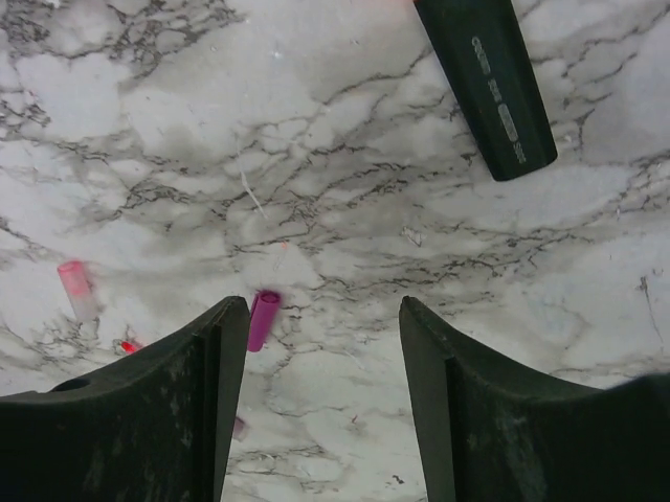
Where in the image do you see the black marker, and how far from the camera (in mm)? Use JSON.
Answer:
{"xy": [487, 84], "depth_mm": 140}

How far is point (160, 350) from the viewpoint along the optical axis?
9.4cm

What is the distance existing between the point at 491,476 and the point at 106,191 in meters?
0.230

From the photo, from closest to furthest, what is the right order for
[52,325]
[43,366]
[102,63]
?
1. [102,63]
2. [52,325]
3. [43,366]

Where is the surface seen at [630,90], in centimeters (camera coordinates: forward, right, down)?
(14.3, 10.3, -5.8)

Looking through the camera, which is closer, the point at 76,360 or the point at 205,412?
the point at 205,412

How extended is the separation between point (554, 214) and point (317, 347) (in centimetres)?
14.2

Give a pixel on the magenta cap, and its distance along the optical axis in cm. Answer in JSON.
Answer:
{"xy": [262, 319], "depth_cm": 22.8}

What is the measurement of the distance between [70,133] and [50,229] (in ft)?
0.230

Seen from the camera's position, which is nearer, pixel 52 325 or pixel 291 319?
pixel 291 319

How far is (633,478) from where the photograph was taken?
0.035 m

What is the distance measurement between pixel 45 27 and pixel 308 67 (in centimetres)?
12.7

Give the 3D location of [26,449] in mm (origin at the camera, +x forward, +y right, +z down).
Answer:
(49, -37, 23)

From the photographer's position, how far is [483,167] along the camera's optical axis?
0.168 m

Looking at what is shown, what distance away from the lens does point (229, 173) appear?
19.8 centimetres

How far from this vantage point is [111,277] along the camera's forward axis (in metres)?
0.254

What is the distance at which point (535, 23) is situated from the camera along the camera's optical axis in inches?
5.54

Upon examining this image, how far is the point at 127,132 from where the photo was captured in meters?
0.202

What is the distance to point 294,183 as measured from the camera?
0.632 ft
